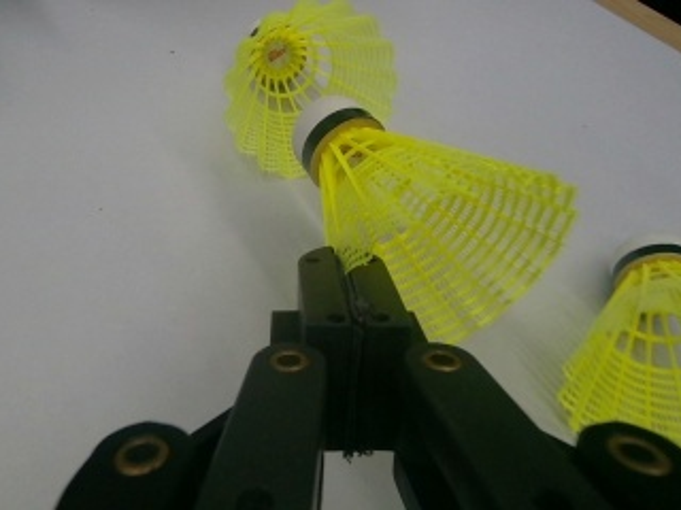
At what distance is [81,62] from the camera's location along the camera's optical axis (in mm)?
200

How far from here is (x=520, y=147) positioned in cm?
22.5

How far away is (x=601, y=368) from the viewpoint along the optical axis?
0.481 ft

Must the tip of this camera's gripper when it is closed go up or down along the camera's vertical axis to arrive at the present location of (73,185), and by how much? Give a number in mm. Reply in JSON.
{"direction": "up", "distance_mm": 34}

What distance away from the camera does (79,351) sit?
0.127 metres

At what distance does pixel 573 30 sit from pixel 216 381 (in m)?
0.311

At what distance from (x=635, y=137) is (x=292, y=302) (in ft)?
0.674

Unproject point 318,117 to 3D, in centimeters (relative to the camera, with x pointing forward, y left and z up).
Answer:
(12.9, 0.6, 3.8)

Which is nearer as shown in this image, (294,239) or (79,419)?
(79,419)

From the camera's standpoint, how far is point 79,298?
0.447ft

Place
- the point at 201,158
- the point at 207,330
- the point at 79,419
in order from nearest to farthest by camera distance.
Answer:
the point at 79,419, the point at 207,330, the point at 201,158

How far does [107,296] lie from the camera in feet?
0.455

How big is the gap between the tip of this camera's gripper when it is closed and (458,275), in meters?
0.038

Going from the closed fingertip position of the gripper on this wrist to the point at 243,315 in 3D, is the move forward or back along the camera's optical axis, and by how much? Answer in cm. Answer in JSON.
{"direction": "forward", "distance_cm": 3.2}

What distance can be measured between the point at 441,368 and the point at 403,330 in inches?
0.40

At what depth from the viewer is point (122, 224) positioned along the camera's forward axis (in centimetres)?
15.5

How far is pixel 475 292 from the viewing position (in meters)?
0.130

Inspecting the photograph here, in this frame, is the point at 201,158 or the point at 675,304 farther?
the point at 201,158

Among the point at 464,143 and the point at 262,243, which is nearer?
the point at 262,243

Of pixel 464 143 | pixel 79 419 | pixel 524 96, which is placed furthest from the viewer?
pixel 524 96

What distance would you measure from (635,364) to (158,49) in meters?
0.234

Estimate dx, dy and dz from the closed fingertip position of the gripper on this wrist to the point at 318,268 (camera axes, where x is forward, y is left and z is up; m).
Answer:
(-0.011, 0.003, 0.006)

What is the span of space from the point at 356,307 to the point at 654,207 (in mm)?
191

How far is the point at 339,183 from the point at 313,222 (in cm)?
6.0

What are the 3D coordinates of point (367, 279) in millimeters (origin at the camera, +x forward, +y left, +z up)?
(96, -5, -5)

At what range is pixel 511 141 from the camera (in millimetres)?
226

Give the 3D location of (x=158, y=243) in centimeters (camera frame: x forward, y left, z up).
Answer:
(15.4, 6.3, 0.4)
